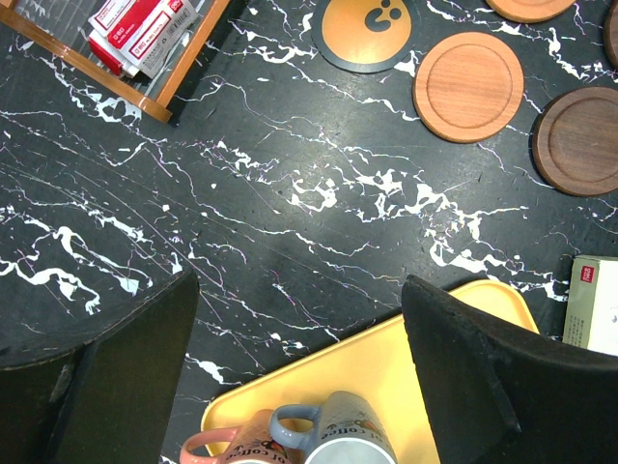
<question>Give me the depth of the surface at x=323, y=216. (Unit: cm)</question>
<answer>33.4 centimeters</answer>
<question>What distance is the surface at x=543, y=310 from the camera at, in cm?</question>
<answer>32.7 centimeters</answer>
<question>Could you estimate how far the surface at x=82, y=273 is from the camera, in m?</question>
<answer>0.352 meters</answer>
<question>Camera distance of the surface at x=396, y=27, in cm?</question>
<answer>31.9 centimeters</answer>
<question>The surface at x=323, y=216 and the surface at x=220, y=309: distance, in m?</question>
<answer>0.127 meters</answer>
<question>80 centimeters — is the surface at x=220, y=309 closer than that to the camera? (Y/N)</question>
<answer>Y</answer>
